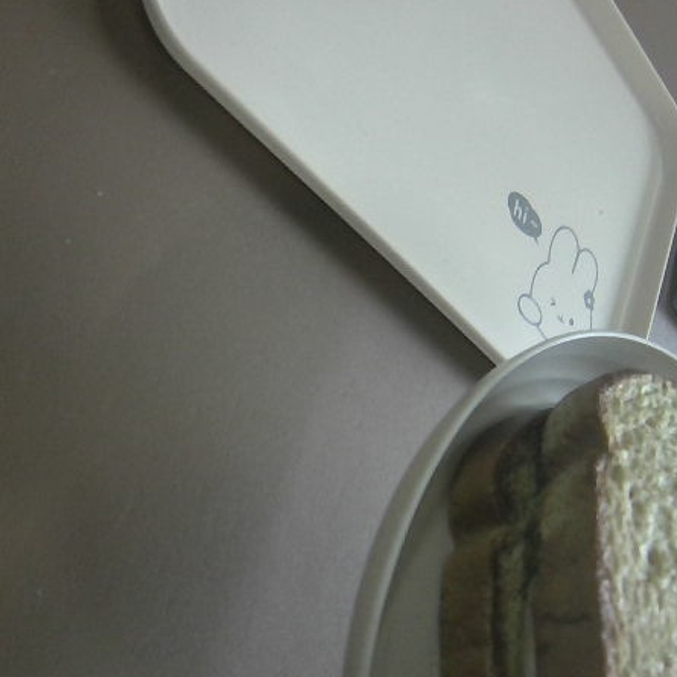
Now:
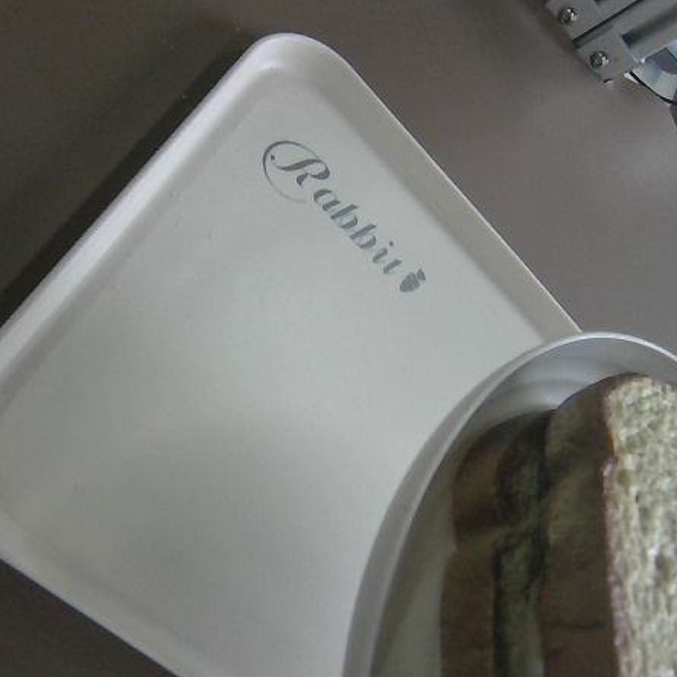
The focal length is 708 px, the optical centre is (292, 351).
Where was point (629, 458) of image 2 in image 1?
moved
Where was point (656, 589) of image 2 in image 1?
moved
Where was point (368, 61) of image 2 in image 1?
out of view
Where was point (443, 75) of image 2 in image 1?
out of view
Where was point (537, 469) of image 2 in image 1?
on the gripper
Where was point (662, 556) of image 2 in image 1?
moved
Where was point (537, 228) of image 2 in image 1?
out of view
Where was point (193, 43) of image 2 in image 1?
out of view
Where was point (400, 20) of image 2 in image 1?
out of view
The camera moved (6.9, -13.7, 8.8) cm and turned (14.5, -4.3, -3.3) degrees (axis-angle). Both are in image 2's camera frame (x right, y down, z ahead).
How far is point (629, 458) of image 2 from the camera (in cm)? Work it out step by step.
In image 1: it moved, so can't triangulate
Estimated depth ~ 14.3 cm
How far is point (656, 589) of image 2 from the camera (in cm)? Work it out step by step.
In image 1: it moved, so can't triangulate
Estimated depth ~ 12.7 cm
